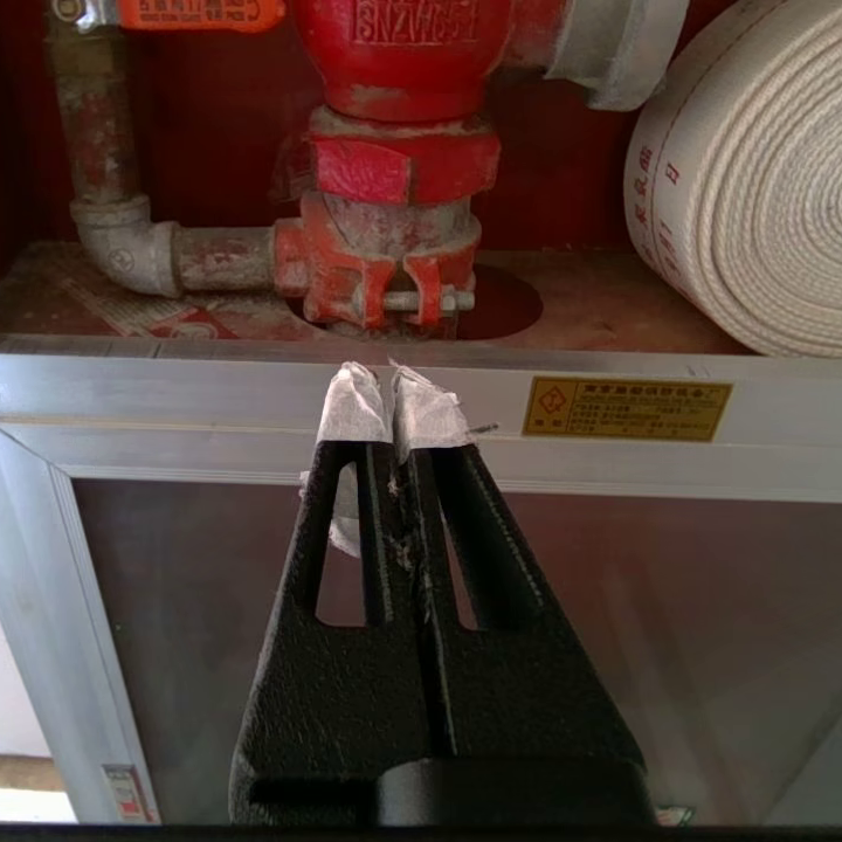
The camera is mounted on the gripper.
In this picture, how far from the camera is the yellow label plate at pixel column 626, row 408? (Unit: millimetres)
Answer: 368
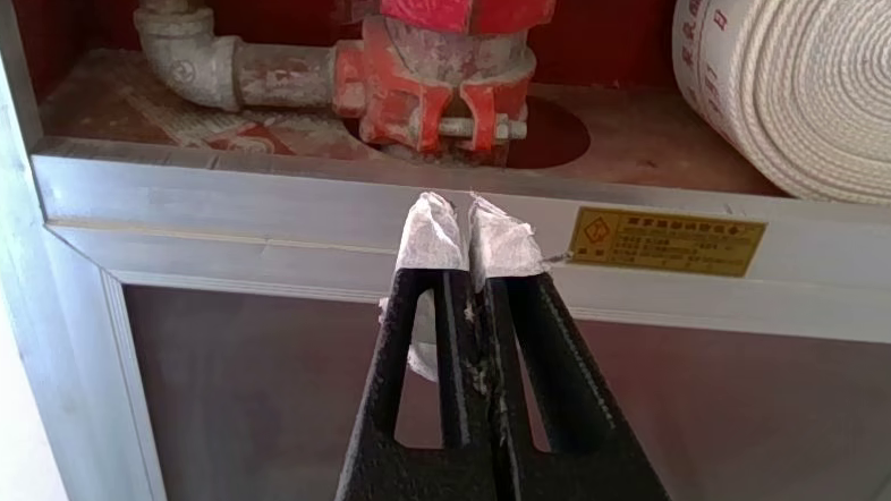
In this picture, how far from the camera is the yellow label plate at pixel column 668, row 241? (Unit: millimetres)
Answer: 372
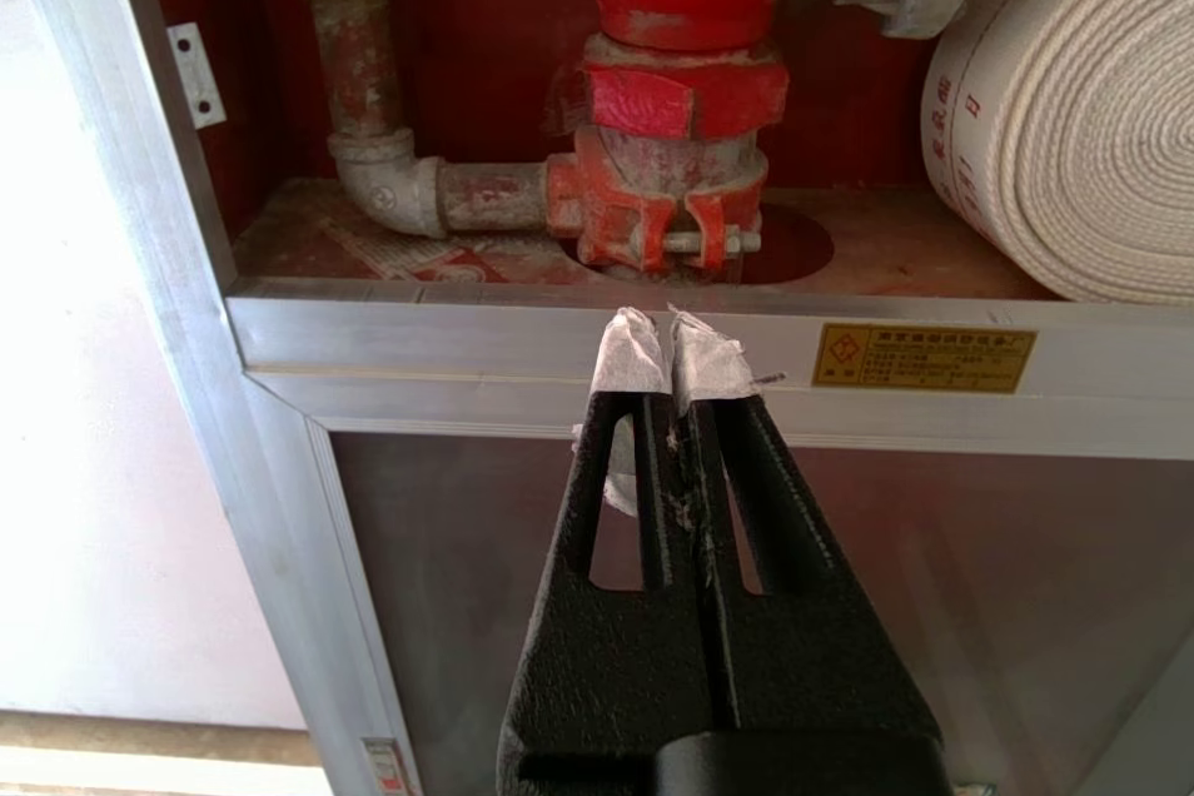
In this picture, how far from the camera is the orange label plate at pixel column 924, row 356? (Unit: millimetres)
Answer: 367
